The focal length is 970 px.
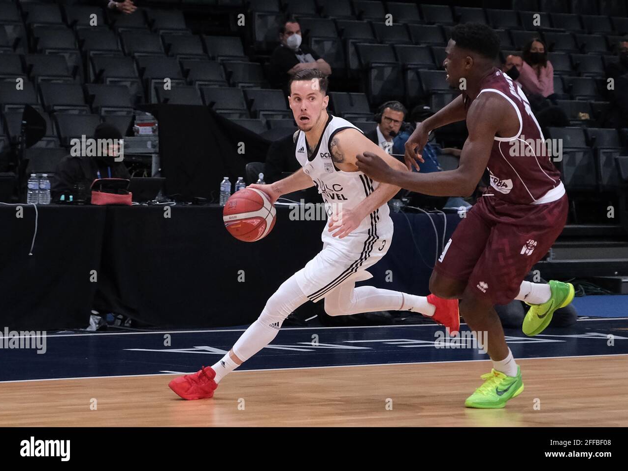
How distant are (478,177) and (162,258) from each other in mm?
4253

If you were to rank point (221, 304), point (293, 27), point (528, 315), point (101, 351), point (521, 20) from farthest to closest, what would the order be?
point (521, 20) → point (293, 27) → point (221, 304) → point (101, 351) → point (528, 315)

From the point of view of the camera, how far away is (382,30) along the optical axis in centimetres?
1301

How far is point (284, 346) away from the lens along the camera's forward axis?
700 centimetres

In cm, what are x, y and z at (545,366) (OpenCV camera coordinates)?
(144, 81, 600)

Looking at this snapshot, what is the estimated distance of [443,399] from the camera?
4702mm

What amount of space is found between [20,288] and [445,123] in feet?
12.8

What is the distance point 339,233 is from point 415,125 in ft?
18.8

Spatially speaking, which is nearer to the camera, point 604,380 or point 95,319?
point 604,380

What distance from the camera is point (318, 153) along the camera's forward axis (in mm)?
4664

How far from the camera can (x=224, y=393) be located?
4.90m

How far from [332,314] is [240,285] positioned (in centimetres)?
291

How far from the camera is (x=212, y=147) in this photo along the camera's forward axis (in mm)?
9299

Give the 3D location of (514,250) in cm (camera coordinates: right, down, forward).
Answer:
(88, 7, 424)

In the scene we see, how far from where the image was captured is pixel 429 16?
14.1 metres

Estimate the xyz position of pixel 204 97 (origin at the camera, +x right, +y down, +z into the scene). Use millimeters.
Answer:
(-1215, -1536, 10744)

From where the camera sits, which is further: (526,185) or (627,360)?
(627,360)

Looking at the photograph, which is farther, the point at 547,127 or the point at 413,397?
the point at 547,127

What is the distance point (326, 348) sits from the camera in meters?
6.89

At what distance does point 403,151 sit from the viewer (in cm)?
899

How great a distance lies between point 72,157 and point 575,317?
4392mm

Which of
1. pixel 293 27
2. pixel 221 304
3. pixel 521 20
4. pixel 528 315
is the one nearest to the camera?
pixel 528 315

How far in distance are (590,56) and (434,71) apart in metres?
3.14
